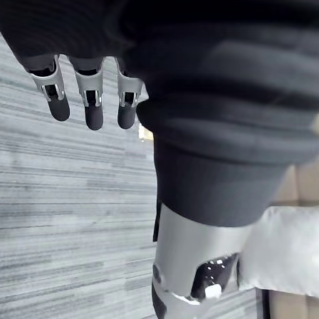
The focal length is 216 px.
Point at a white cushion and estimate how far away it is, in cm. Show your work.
Pixel: (300, 255)
Endpoints: (295, 206), (295, 293)
Size in pixels = 293 - 206 = 87 px
Actual size ~ 38.7 cm
Distance = focal length * actual size / size in pixels = 216 * 38.7 / 87 = 96.1 cm
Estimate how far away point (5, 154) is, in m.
0.565
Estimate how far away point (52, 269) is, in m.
0.595
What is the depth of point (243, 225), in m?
0.064
